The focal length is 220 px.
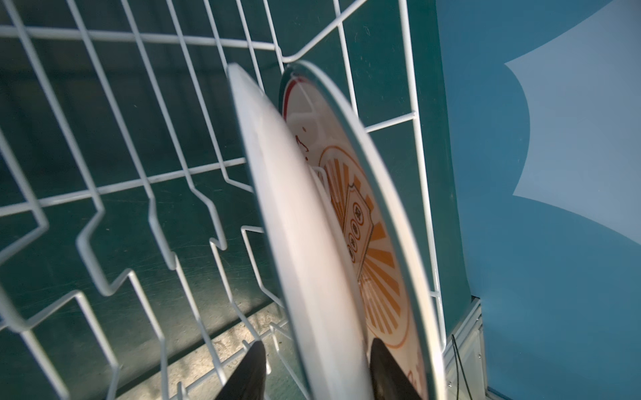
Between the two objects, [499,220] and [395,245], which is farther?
[499,220]

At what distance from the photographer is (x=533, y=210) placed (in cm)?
41.7

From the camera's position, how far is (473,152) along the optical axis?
448mm

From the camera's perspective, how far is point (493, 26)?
1.192ft

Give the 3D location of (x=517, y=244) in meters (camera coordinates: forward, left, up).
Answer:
(0.456, -0.411, -0.041)

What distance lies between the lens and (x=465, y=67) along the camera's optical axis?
1.336 feet

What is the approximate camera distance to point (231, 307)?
0.203 m

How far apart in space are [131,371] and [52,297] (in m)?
0.071

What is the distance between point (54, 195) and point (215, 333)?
0.466 ft

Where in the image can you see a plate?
(304,242)

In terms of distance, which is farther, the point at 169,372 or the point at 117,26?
the point at 169,372

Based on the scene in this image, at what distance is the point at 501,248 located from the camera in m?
0.478

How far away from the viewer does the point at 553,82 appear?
1.123 feet

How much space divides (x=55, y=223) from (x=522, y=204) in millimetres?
624

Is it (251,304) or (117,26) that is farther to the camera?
(251,304)

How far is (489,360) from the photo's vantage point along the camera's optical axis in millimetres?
598

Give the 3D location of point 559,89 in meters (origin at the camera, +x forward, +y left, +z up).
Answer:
(0.340, -0.369, 0.190)

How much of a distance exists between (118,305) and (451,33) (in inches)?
23.17
